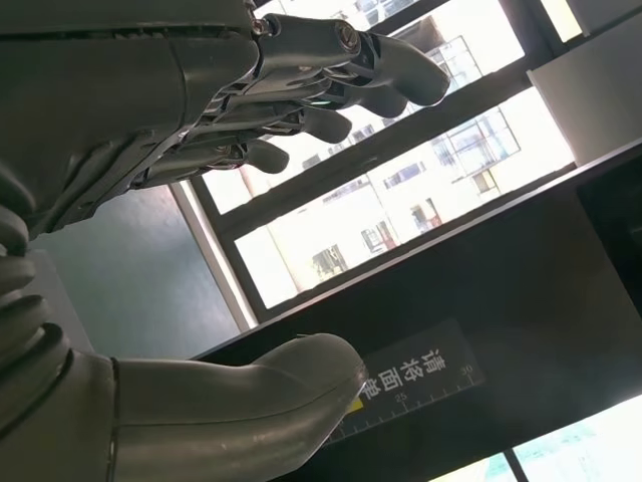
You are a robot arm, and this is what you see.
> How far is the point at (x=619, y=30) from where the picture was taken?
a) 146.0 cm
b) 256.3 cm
a
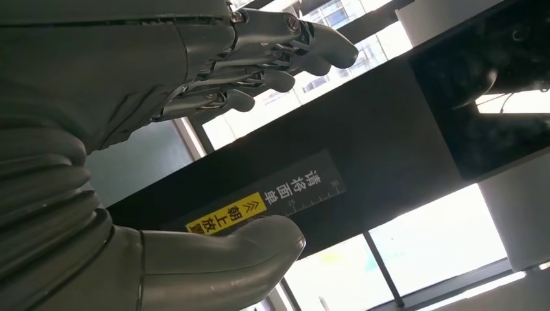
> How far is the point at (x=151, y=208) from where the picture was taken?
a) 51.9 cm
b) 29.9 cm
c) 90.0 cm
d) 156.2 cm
b
